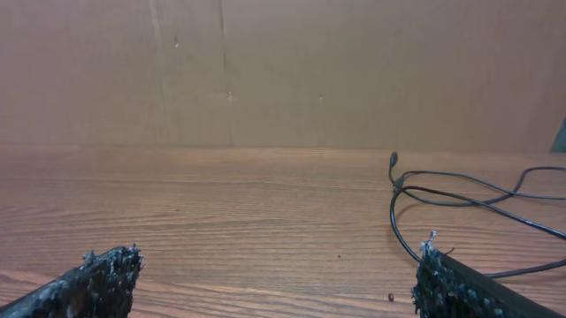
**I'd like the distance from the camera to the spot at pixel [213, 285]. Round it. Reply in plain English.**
31 cm or so.

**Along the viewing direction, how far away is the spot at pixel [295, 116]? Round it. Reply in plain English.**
Close to 61 cm.

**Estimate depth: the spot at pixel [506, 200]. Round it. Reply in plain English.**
It's roughly 43 cm from the lens.

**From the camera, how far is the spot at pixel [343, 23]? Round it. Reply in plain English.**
Somewhere near 53 cm.

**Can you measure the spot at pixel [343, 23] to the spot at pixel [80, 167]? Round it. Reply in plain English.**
They're about 59 cm apart.

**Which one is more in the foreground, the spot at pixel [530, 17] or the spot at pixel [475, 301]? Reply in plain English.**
The closer one is the spot at pixel [475, 301].

